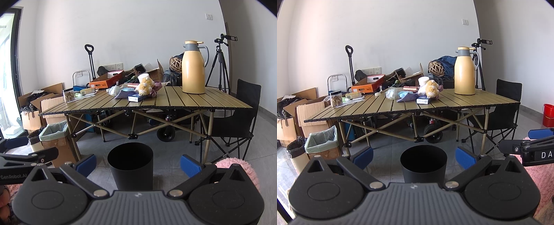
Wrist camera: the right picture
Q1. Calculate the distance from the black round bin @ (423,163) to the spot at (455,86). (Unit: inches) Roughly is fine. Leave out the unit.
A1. 21

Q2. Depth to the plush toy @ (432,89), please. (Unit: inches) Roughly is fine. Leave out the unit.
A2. 23

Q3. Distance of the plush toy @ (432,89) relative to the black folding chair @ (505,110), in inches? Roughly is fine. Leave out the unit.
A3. 27

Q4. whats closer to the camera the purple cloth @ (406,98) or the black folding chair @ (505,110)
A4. purple cloth

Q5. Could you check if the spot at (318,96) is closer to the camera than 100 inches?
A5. Yes

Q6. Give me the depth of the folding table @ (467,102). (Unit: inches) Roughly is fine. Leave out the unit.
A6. 23

